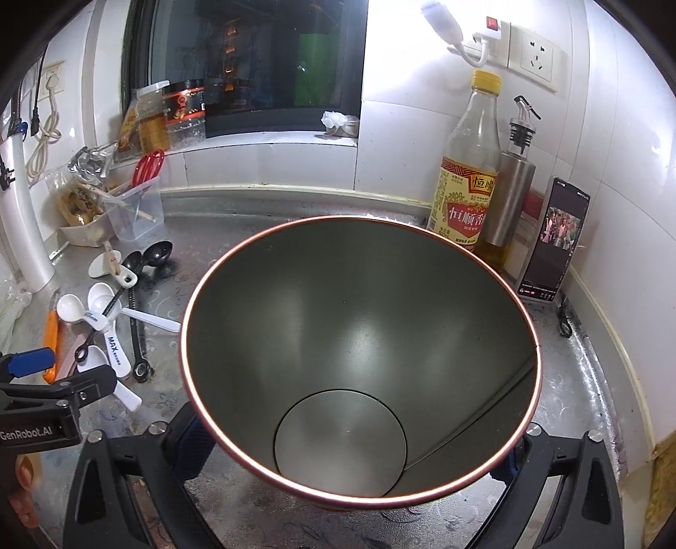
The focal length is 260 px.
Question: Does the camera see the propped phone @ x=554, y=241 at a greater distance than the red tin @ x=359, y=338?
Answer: yes

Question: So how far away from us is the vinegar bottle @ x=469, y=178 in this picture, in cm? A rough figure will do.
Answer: 22 cm

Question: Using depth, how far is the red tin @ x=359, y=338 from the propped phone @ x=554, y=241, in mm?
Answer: 287 mm

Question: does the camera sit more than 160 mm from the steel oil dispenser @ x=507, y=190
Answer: yes

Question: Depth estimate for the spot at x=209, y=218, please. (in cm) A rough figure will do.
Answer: 39 cm

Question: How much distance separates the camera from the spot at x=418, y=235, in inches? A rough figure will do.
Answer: 4 in

